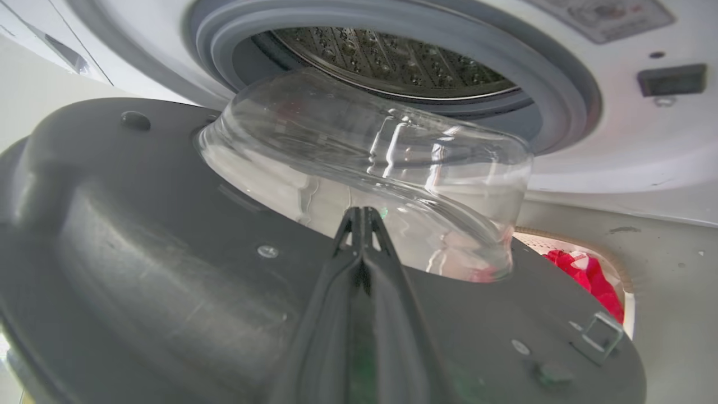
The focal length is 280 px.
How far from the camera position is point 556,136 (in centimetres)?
24.9

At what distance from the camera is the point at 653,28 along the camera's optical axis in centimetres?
11.3

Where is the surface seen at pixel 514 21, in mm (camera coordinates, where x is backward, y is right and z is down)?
(-136, 80, -89)

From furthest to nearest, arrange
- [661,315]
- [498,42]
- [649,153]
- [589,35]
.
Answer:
[661,315] → [649,153] → [498,42] → [589,35]

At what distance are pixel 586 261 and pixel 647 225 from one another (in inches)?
5.23

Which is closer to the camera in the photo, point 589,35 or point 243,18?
point 589,35

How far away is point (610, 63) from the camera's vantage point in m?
0.144

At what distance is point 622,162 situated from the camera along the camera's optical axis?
25.3 centimetres

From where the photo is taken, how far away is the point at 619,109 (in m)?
0.183

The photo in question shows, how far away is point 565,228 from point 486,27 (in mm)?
503

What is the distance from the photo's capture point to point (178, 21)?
0.205 m

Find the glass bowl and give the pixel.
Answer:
(365, 157)

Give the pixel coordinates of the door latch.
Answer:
[602,336]

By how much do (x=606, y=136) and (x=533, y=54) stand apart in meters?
0.130

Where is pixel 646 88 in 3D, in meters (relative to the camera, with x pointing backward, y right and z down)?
(-0.153, 0.170, -0.064)

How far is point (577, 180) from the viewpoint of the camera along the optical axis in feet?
1.058

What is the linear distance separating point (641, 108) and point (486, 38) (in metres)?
0.121

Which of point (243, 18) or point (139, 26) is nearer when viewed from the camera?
point (243, 18)

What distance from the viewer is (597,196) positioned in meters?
0.413
